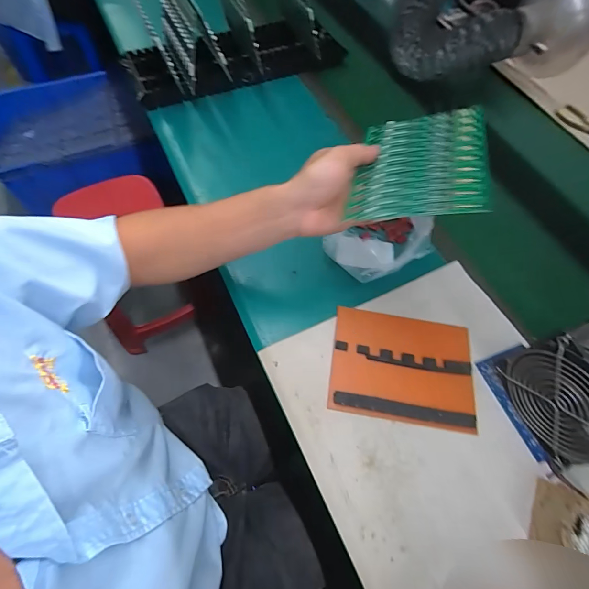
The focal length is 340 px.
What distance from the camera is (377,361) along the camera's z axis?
16.31 inches

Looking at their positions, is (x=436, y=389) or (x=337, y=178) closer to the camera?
(x=337, y=178)

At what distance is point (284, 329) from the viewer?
0.435m

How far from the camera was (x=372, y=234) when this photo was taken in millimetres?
502

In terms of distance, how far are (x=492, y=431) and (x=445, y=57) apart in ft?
1.980

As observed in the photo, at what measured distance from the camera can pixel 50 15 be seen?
46.35 inches

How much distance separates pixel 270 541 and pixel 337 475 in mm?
219

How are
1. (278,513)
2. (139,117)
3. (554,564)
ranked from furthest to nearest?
(139,117), (278,513), (554,564)

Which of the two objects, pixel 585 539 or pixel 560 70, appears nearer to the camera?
pixel 585 539

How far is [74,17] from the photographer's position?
135.3 centimetres

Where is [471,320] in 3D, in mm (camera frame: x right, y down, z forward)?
(232, 34, 443)

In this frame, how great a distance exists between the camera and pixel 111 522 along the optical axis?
26.1cm

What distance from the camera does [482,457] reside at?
37.6 centimetres

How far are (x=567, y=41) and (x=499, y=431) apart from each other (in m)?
0.746

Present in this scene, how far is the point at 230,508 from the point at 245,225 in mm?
412

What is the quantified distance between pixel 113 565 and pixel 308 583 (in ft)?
1.182

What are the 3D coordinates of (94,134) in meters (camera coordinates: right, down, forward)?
(-0.660, -0.529, 1.117)

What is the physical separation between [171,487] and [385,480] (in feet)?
0.747

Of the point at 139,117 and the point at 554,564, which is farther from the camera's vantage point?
the point at 139,117

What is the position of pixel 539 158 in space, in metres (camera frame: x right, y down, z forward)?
(0.501, -0.276, 0.689)

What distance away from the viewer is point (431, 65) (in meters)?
0.615

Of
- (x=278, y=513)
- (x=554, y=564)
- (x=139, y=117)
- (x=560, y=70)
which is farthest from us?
(x=139, y=117)

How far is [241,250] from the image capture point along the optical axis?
0.374 metres
